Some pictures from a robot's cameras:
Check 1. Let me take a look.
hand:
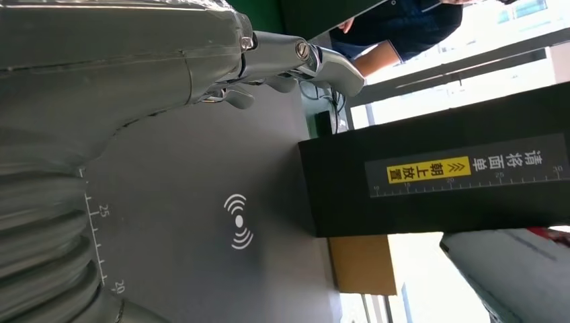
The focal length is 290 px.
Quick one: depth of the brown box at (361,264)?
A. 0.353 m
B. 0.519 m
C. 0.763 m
B.

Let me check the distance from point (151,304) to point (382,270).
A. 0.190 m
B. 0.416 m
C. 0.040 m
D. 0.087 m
B.

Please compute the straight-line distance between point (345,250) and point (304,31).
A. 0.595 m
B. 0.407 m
B.

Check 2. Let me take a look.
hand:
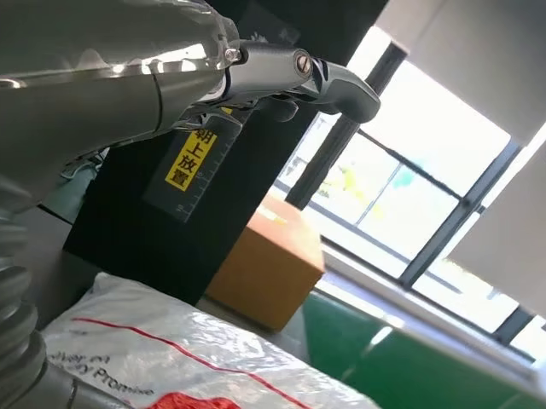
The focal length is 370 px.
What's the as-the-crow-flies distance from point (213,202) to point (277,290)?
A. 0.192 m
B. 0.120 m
A.

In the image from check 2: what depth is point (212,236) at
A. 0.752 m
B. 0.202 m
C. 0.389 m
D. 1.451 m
C.

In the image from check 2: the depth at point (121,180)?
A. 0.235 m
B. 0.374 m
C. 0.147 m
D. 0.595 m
B.

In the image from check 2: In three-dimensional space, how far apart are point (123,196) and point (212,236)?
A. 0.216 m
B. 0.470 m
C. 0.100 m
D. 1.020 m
C.

